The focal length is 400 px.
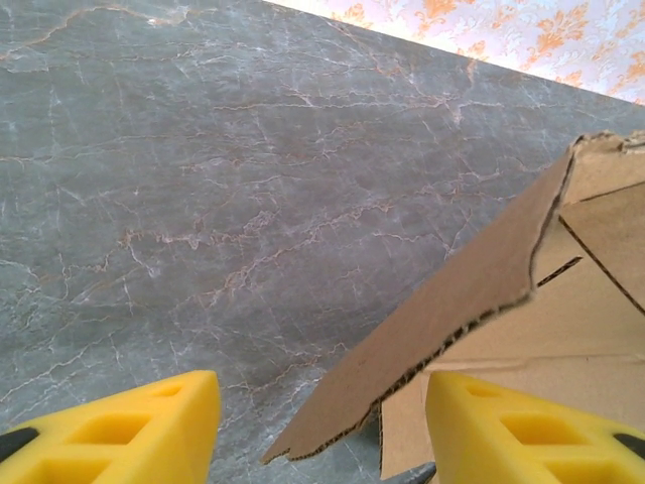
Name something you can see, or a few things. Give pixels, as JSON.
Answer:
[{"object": "paper box", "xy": [474, 304]}]

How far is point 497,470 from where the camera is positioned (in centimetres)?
6.0

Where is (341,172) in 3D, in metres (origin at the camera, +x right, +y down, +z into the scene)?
(0.016, -0.047, 0.266)

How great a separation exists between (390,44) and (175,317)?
0.973ft

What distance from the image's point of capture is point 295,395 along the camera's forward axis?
0.195m

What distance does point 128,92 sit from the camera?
0.236 meters

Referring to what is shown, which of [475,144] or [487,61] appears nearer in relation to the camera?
[475,144]

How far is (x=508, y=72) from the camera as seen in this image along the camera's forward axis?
403 millimetres

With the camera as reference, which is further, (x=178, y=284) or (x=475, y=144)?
(x=475, y=144)

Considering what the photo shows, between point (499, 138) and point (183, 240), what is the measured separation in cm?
28.3

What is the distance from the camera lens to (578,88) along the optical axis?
439 millimetres

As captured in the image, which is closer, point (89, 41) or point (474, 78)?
point (89, 41)

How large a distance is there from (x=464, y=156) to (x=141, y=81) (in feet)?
0.790

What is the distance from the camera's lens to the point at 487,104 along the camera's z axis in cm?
36.3

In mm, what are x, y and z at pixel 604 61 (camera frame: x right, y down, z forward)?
(326, -207, 447)

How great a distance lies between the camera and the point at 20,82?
0.215 metres

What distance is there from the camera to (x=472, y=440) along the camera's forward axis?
69 mm

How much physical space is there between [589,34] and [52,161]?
502mm
